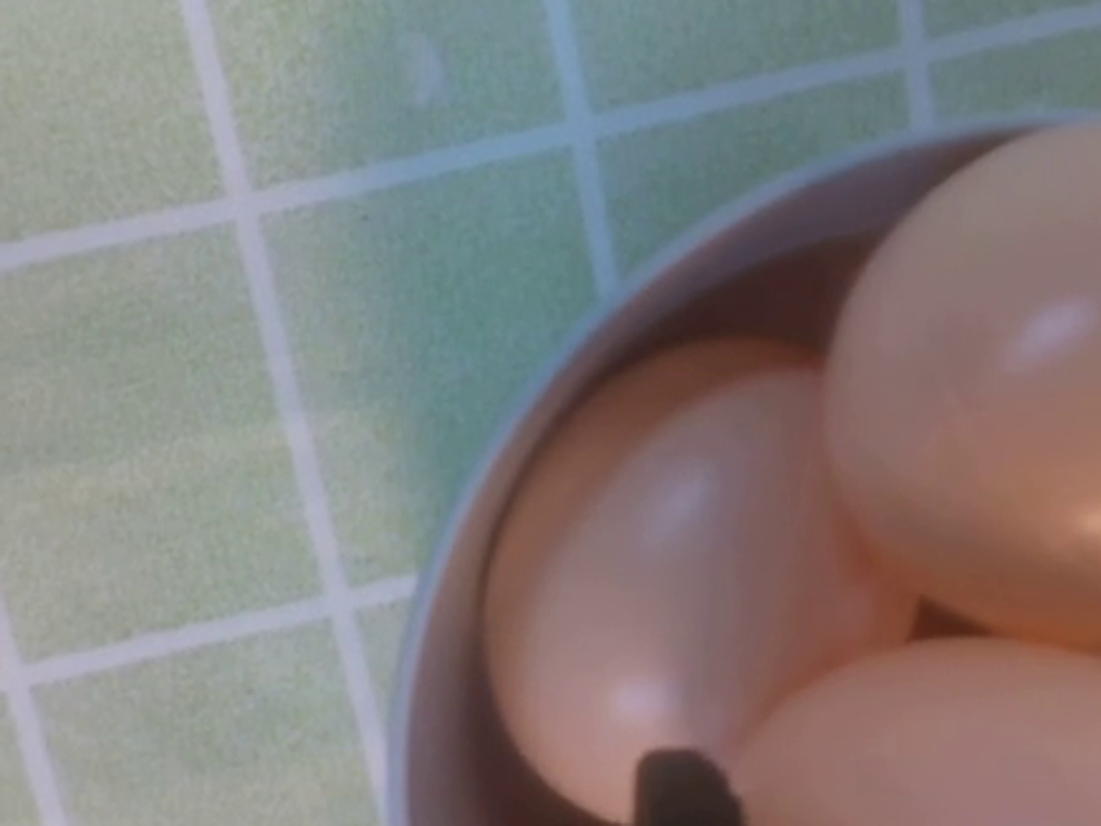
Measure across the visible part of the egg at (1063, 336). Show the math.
True span ≈ 4.4 cm
Opposite edges: (1063, 127), (1063, 642)
Span in pixels = 642 - 127 = 515 px
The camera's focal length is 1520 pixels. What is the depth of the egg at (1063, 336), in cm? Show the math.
Distance from the camera = focal length · true span / span in pixels = 1520 · 4.4 / 515 = 13.0 cm
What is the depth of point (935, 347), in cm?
12.8
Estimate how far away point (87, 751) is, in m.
0.189
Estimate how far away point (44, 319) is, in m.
0.181
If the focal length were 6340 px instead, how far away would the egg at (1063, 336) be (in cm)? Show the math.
Distance from the camera = focal length · true span / span in pixels = 6340 · 4.4 / 515 = 54.2 cm
